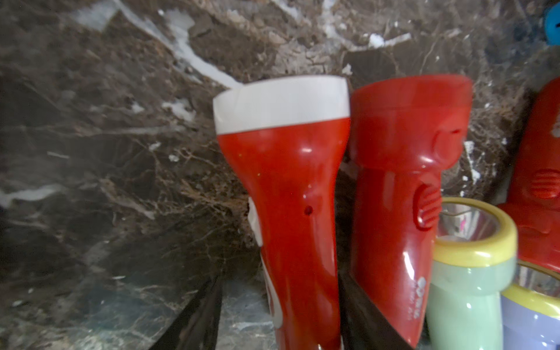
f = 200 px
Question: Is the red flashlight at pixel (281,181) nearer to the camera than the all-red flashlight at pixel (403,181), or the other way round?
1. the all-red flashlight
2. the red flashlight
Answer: 2

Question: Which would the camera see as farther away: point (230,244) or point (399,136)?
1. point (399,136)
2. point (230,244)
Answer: 2

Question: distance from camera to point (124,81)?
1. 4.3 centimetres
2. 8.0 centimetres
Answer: 2

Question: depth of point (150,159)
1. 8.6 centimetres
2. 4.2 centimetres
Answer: 1

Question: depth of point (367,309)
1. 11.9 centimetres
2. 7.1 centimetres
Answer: 2

